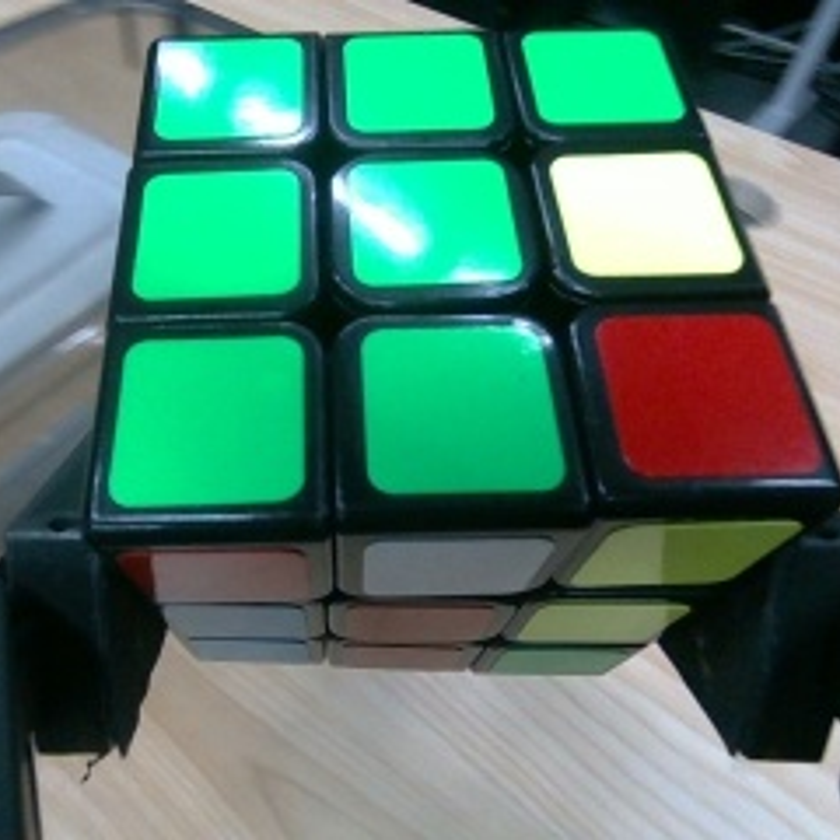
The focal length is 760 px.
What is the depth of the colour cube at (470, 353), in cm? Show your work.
Physical size ≈ 5.1 cm
Edges: (106, 353), (789, 353)
Size in the image = 789 - 106 = 683 px
Distance from the camera = focal length · physical size / size in the image = 760 · 5.1 / 683 = 5.7 cm
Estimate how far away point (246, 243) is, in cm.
6.1
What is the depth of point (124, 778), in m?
0.228
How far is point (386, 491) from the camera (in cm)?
5.3
